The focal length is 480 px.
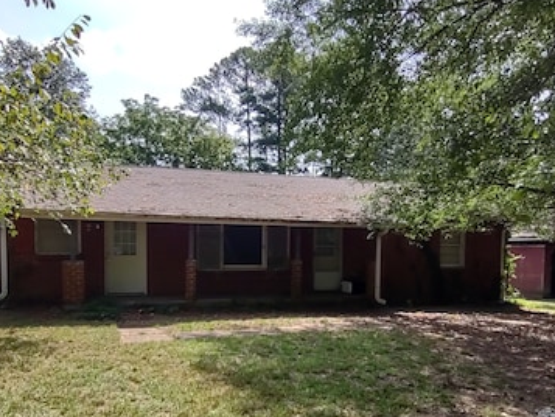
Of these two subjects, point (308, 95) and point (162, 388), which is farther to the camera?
point (308, 95)

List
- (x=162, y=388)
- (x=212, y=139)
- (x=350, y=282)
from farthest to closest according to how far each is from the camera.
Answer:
(x=212, y=139), (x=350, y=282), (x=162, y=388)

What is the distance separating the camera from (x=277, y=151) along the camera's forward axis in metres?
36.2

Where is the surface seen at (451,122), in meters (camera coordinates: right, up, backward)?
(2.52, 1.21, -7.25)

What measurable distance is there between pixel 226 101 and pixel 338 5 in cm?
3223

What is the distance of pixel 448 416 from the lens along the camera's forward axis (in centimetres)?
435

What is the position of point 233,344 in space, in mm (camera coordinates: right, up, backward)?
(-669, -2096, -7078)

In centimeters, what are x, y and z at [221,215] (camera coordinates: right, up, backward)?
(-125, -20, -1064)

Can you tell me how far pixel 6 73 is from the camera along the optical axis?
19.0 ft

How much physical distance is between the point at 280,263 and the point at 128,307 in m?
4.02

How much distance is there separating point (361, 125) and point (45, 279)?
7.48 m

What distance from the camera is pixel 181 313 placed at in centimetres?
1000

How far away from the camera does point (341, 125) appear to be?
742 cm

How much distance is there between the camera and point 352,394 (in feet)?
16.0

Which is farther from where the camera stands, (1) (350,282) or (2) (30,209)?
(1) (350,282)

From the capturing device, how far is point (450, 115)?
7553mm

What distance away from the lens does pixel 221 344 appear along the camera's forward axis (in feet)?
23.1

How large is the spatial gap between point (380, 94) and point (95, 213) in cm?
561

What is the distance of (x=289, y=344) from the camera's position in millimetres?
7191

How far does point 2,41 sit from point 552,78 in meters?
6.07

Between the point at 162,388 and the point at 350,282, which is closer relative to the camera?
the point at 162,388

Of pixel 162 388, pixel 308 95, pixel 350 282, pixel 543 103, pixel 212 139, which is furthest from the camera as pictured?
pixel 212 139

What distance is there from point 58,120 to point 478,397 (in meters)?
6.03
